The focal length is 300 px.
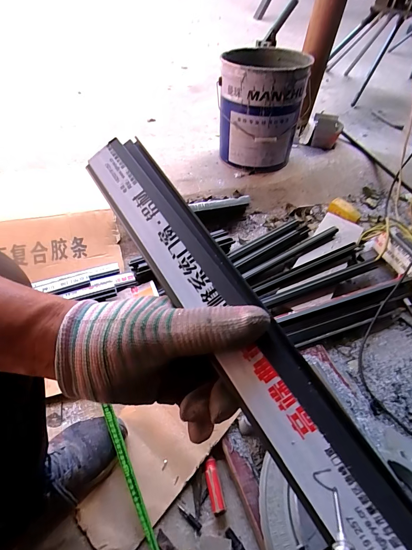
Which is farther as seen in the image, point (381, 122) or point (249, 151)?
point (381, 122)

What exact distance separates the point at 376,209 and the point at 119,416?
1.07 m

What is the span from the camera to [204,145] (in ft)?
4.07

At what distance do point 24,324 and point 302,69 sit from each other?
1.00m

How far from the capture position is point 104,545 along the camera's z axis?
0.51 metres

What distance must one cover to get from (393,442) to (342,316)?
29.2 centimetres

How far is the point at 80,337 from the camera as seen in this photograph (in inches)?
7.76

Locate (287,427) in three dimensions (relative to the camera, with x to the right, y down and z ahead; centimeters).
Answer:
(4.5, 8.4, 16.8)

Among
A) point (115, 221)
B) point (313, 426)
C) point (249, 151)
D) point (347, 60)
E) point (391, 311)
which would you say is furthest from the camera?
point (347, 60)

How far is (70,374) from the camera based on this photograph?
0.670 ft

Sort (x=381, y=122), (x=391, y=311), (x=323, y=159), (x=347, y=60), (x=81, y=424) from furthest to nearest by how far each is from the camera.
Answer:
(x=347, y=60) > (x=381, y=122) > (x=323, y=159) > (x=391, y=311) > (x=81, y=424)

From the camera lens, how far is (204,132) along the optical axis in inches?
52.87

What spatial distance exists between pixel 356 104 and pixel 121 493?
6.062 feet

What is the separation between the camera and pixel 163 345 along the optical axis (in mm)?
181

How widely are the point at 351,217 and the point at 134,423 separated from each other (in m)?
0.91

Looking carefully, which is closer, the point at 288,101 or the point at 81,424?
the point at 81,424

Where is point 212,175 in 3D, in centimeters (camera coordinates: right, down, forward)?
(2.3, -34.9, 107.3)

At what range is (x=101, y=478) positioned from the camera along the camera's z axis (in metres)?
0.56

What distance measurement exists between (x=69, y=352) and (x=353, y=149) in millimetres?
1329

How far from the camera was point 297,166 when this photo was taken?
111.0cm

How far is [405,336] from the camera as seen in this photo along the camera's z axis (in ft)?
2.61

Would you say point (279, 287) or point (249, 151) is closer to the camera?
point (279, 287)

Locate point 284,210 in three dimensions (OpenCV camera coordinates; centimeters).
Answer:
(26.8, -22.2, 104.0)
